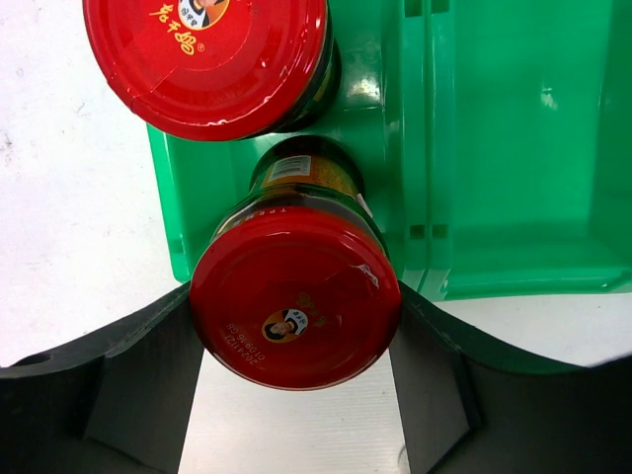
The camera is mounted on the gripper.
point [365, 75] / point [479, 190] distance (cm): 9.7
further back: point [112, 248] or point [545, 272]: point [112, 248]
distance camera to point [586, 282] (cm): 20.2
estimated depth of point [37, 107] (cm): 24.9
